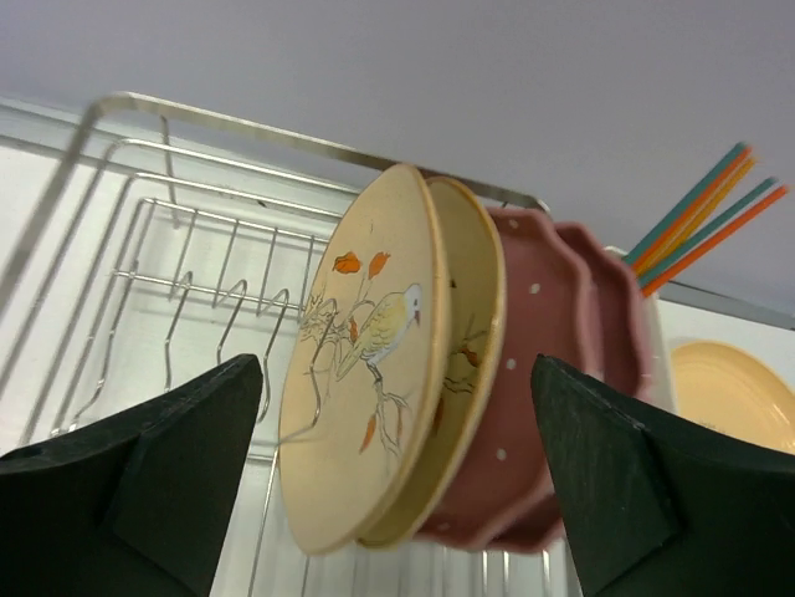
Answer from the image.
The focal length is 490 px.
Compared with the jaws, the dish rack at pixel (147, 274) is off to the left.
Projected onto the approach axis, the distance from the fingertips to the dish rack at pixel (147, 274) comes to 0.165 meters.
